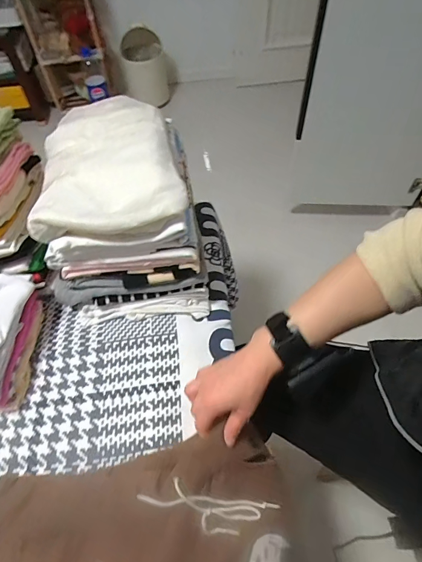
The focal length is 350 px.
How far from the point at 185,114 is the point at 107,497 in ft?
5.49

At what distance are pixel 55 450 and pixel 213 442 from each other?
0.666 ft

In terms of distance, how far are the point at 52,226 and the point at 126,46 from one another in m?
1.19

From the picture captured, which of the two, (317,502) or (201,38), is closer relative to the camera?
(317,502)

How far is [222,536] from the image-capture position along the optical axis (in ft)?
1.35

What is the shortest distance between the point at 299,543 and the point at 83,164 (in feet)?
2.65

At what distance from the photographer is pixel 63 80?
136.2 centimetres

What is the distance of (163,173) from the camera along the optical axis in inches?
17.84

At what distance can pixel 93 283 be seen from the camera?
50.8 cm

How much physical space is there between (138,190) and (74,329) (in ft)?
0.80

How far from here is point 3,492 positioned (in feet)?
1.31

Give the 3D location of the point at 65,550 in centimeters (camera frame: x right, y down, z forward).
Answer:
(-15.6, 28.9, 37.2)

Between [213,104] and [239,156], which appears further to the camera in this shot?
[239,156]

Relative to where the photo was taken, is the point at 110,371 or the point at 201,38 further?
the point at 201,38

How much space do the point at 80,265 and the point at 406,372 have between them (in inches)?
17.24

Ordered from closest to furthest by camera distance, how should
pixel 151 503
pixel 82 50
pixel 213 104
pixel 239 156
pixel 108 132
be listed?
pixel 151 503, pixel 108 132, pixel 82 50, pixel 213 104, pixel 239 156

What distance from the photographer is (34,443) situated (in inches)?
17.65

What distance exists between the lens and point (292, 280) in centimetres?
203.4

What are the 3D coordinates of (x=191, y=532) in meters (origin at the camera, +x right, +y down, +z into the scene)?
(-0.022, 0.288, 0.399)

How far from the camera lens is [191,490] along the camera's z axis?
402mm

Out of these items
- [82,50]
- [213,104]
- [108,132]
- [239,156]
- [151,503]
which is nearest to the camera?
[151,503]

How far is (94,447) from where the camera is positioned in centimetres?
44.6

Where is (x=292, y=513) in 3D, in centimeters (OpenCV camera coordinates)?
(17.0, 48.5, 72.4)
